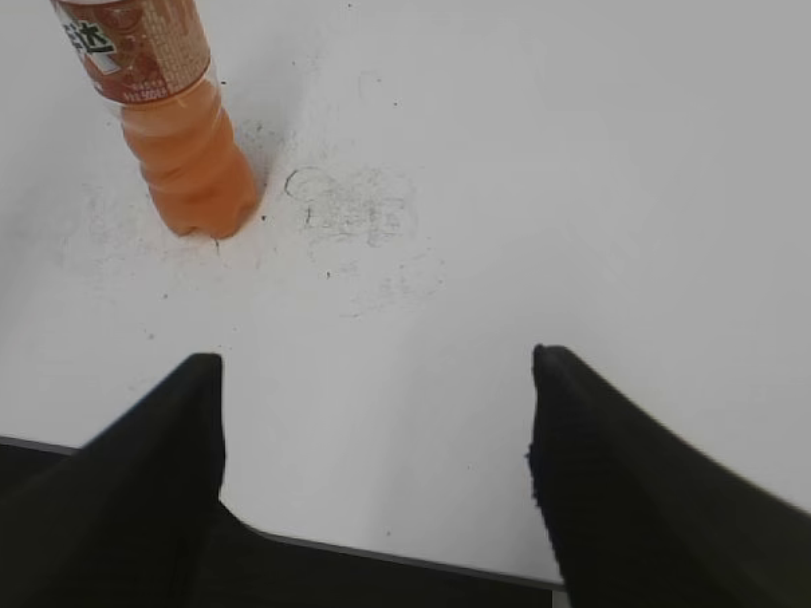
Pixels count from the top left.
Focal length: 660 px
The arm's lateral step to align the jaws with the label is 0.095 meters left.
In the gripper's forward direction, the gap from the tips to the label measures 0.194 meters.
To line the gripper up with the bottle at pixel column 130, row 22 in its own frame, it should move 0.097 meters left and 0.052 meters up.
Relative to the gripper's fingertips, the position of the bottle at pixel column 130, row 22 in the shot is higher.
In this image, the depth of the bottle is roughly 0.268 meters.
